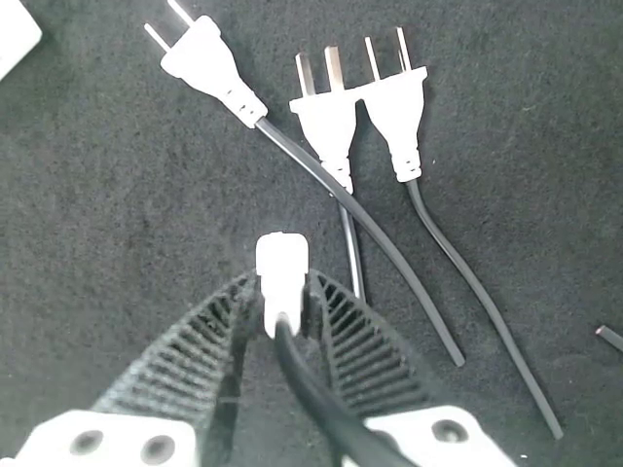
Determine whether point <508, 222> is located at a distance greater than 200 millimeters from the camera.
No.
Say the depth of point <492, 371>. I need it in mm. Reply in plain English.
It's 182 millimeters away.
what's the real distance point <420, 239> to point <460, 434>
I need it in mm. Reply in plain English.
Approximately 104 millimeters.
